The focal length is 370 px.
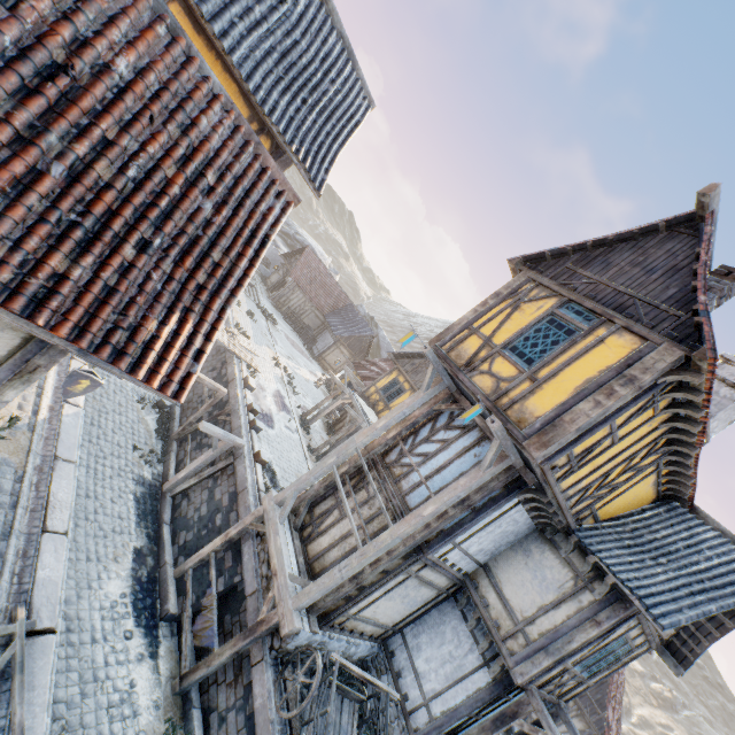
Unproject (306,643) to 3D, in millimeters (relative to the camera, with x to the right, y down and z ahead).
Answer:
(-1361, 6118, 8141)

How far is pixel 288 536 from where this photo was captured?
9734 millimetres

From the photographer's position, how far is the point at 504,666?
836cm

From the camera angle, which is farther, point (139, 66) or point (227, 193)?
point (227, 193)

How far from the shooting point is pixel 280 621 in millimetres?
7906

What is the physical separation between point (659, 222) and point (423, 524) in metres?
8.12

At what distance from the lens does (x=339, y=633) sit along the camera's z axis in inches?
348

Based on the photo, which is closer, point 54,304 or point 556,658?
point 54,304

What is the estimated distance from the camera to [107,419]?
1291cm

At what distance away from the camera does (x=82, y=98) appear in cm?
379

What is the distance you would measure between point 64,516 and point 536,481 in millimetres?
8902

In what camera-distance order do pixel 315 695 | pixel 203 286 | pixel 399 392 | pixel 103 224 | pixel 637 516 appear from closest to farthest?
1. pixel 103 224
2. pixel 203 286
3. pixel 315 695
4. pixel 637 516
5. pixel 399 392

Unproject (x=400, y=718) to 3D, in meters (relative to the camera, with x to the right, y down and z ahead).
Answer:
(0.79, 8.46, 8.86)

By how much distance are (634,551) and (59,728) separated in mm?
11836

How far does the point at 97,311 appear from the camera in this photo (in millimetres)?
4094

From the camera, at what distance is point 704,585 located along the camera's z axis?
7.87 m

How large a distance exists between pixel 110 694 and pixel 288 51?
14059 mm

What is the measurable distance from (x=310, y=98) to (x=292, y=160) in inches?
68.1

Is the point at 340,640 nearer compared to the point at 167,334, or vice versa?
the point at 167,334

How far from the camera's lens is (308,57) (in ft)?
28.6

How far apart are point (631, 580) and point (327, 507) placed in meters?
7.16

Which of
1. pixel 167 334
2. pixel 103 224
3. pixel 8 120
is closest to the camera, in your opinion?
pixel 8 120

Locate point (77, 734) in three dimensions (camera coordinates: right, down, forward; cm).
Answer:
(-510, 645, 646)
